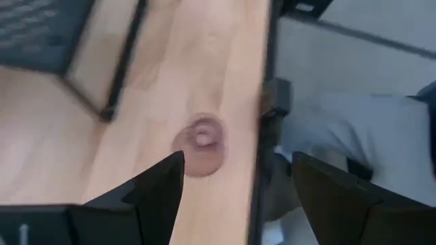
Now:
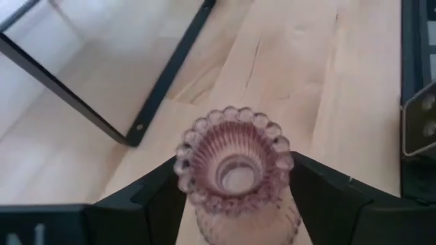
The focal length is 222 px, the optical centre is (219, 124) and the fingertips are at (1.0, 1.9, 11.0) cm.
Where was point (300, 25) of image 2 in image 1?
[211, 32]
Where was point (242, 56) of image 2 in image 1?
[174, 56]
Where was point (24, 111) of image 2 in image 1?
out of view
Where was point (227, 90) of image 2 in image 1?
[169, 80]
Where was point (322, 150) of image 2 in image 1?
[224, 117]
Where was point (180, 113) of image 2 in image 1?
[140, 99]
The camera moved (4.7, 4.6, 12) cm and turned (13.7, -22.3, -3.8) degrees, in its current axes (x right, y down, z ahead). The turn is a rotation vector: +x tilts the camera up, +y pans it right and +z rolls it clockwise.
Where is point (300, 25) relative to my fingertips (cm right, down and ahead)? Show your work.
In image 1: (211, 32)
Lens distortion: small
With the camera's turn undone = (211, 32) rotated by (-13.7, 22.3, 3.8) degrees = (303, 89)
Disparity in y = 89 - 25 = 64 px
Pixels from centre = 89 - 124 = -35 px
Depth = (focal length × move down - pixels from centre × move ahead) / disparity = (222 × 4.6 - (-35) × 12) / 64 = (1021.2 - (-420)) / 64 = 1441.2 / 64 = 22.5 cm
Right of the camera ≈ 8.3 cm
Down from the camera ≈ -10.2 cm
Offset = (right, down, depth) - fingertips = (8.3, -10.2, 22.5) - (1.0, 1.9, 11.0) = (7.3, -12.1, 11.5) cm
Between the fingers? no
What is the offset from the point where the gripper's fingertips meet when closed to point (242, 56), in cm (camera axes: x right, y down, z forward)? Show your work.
In image 1: (174, 56)
Lens distortion: small
With the camera's turn undone = (174, 56) rotated by (-13.7, 22.3, 3.8) degrees = (265, 112)
Disparity in y = 112 - 56 = 56 px
Pixels from centre = 112 - 124 = -12 px
Depth = (focal length × move down - pixels from centre × move ahead) / disparity = (222 × 4.6 - (-12) × 12) / 56 = (1021.2 - (-144)) / 56 = 1165.2 / 56 = 20.8 cm
Right of the camera = (x - centre x) × depth / focal length = (242 - 219) × 20.8 / 222 = 2.2 cm
Down from the camera = (y - centre y) × depth / focal length = (56 - 124) × 20.8 / 222 = -6.4 cm
Offset = (right, down, depth) - fingertips = (2.2, -6.4, 20.8) - (1.0, 1.9, 11.0) = (1.2, -8.3, 9.8) cm
Between the fingers? no
